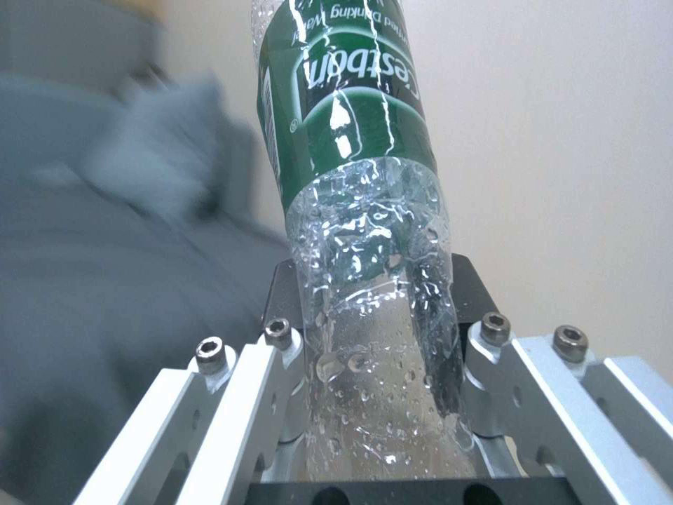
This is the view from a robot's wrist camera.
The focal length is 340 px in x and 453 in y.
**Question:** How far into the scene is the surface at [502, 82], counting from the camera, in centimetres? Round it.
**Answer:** Roughly 74 centimetres.

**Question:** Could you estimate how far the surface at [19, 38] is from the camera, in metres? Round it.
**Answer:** Looks like 1.27 metres.

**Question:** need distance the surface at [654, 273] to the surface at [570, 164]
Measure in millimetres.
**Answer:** They're about 203 millimetres apart.

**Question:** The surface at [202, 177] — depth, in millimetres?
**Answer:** 1102 millimetres or so.

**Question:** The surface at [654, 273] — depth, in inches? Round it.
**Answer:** The depth is 24 inches.

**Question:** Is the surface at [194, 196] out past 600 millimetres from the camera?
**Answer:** Yes.

